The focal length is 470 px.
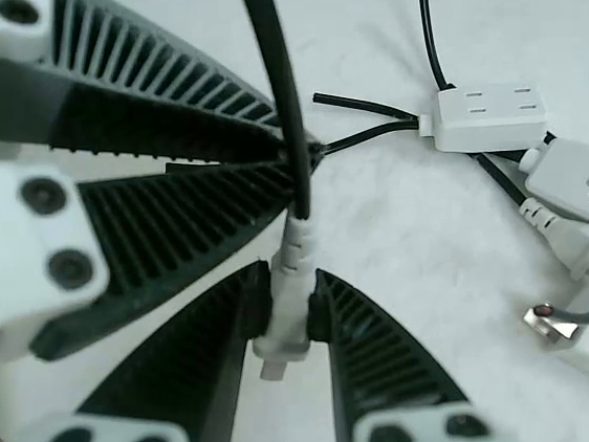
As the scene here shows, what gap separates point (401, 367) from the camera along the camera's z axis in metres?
0.094

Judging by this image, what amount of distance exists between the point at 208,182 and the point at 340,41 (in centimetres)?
23.7

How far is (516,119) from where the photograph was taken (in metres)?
0.218

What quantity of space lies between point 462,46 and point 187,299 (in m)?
0.222

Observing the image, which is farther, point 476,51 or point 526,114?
point 476,51

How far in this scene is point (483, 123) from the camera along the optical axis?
0.221 meters

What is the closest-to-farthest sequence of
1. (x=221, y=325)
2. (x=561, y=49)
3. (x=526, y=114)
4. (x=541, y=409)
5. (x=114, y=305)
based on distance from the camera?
(x=114, y=305) < (x=221, y=325) < (x=541, y=409) < (x=526, y=114) < (x=561, y=49)

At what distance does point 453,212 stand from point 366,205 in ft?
0.140

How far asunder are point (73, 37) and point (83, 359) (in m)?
0.167

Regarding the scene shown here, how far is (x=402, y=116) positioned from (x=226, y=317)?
0.183 meters

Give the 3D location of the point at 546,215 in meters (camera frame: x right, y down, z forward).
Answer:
(0.114, -0.003, 0.216)

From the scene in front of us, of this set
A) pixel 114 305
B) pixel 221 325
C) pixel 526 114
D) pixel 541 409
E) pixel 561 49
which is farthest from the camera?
pixel 561 49

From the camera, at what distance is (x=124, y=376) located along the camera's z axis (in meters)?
0.090

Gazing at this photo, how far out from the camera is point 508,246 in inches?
8.74

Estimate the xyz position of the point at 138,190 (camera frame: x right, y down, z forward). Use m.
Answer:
(-0.031, -0.006, 0.096)

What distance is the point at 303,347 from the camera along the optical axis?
130 mm

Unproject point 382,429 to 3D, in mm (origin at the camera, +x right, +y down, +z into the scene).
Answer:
(14, 33, 76)

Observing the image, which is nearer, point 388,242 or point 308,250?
point 308,250

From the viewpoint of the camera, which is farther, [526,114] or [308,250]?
[526,114]

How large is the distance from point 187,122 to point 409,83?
206 mm

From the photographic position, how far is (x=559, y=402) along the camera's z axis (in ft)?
0.616

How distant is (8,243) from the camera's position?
7.3 centimetres

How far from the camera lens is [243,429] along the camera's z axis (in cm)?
19.7
